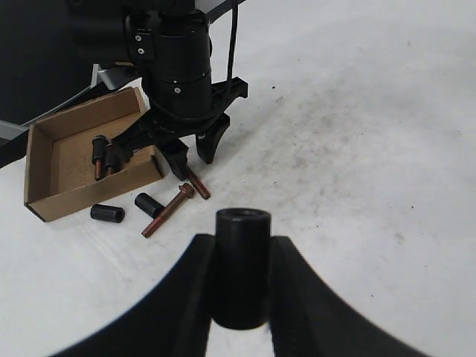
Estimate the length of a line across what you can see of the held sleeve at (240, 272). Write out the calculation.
True size ≈ 3.6 cm
Edges: (238, 330), (243, 208)
Size in pixels = sqrt((243 - 238)^2 + (330 - 208)^2) = 122 px
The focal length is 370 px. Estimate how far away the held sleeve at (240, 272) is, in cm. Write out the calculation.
Distance from the camera = focal length * true size / size in pixels = 370 * 3.6 / 122 = 10.9 cm
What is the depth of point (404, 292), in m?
0.31
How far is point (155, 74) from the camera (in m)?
0.33
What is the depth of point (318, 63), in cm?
54.6
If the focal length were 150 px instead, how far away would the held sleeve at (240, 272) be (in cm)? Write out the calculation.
Distance from the camera = focal length * true size / size in pixels = 150 * 3.6 / 122 = 4.4 cm
